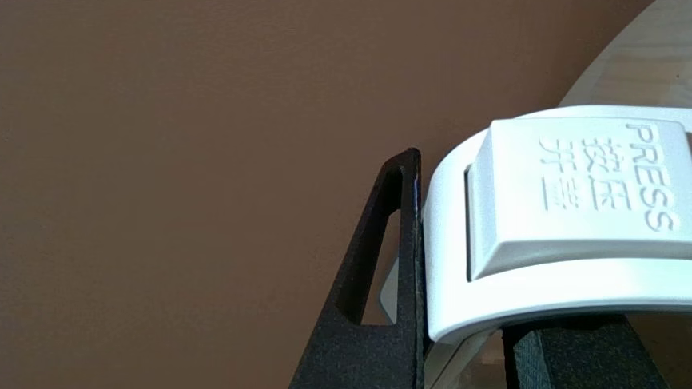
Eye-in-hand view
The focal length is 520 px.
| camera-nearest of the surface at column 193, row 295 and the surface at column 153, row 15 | the surface at column 153, row 15 |
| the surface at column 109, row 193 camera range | 40.5 centimeters |
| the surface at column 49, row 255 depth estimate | 40.7 centimeters |
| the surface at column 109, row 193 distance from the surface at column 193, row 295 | 10.8 centimeters |
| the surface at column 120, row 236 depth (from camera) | 41.7 centimeters |
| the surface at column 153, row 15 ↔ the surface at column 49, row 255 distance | 19.0 centimeters |
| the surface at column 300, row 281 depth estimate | 47.7 centimeters |
